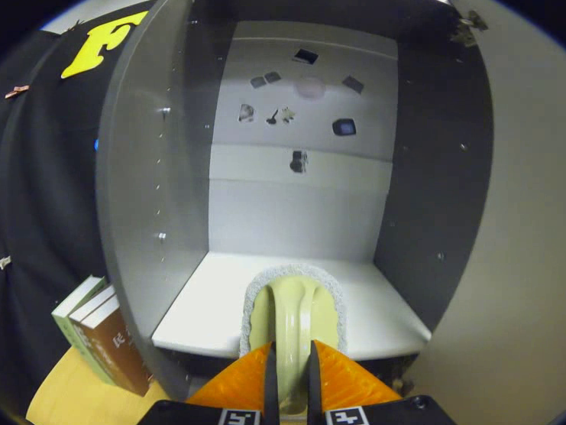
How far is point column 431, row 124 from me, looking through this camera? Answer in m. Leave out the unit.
0.300
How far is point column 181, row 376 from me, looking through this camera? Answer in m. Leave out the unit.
0.271
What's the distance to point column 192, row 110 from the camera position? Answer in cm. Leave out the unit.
30.6
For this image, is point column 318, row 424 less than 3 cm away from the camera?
Nope.
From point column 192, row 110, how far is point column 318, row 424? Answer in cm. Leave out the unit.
37.8
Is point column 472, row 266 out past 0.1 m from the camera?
Yep.
